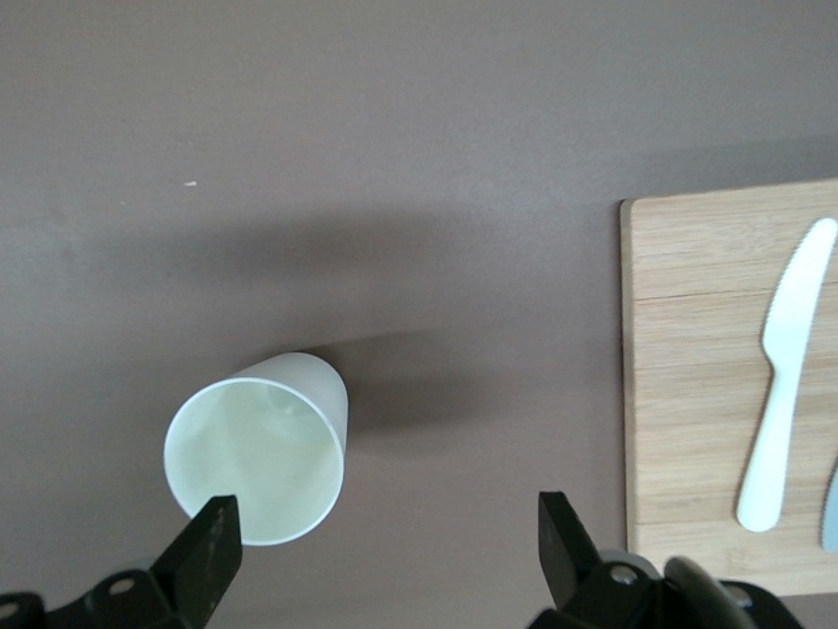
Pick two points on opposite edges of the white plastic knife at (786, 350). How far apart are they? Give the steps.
True size: about 16.7 cm
Edge pixels: (750, 529), (812, 225)
Size in the image = sqrt((812 - 750)^2 + (529 - 225)^2) = 310 px
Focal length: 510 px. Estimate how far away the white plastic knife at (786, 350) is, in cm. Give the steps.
Depth = focal length * true size / size in the image = 510 * 16.7 / 310 = 27.5 cm
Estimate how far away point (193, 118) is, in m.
0.26
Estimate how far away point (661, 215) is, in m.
0.25
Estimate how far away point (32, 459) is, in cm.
29.3
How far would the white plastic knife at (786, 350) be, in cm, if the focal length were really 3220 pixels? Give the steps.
Depth = focal length * true size / size in the image = 3220 * 16.7 / 310 = 173.5 cm
